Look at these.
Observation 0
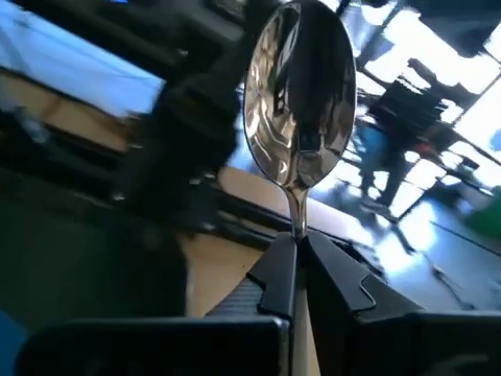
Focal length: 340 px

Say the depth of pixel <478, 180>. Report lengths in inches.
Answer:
Its depth is about 105.3 inches.
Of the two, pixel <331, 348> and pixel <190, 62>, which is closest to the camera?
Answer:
Pixel <331, 348>.
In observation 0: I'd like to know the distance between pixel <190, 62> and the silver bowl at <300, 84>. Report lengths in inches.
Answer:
It's about 24.4 inches.
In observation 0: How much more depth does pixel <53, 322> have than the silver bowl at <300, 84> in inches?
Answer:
Pixel <53, 322> sits 6.4 inches further back.
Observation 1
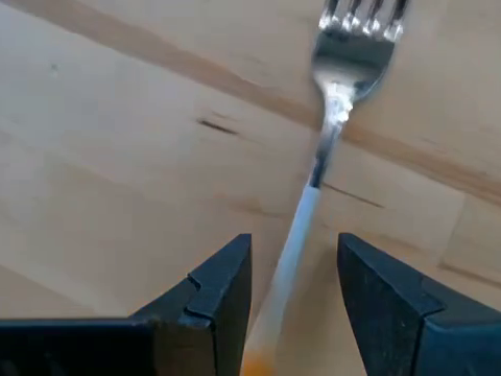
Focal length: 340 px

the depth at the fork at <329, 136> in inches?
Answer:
4.4 inches from the camera.
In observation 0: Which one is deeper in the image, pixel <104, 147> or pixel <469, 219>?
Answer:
It would be pixel <469, 219>.
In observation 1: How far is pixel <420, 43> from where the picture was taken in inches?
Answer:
4.3 inches or so.
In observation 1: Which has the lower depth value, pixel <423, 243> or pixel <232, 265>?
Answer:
Pixel <232, 265> is closest.
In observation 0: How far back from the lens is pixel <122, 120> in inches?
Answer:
20.5 inches, roughly.
